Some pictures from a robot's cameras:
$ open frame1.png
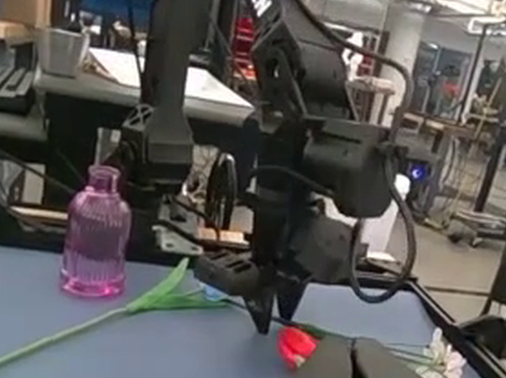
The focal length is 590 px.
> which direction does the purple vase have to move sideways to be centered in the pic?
right
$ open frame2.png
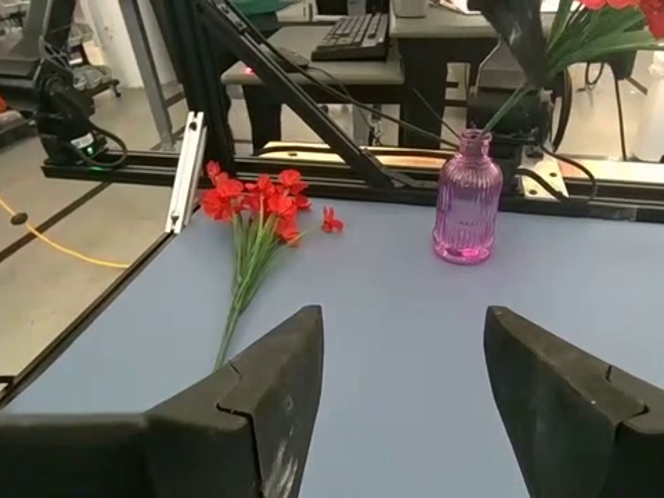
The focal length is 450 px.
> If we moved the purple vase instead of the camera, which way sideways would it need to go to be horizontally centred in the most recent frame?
left
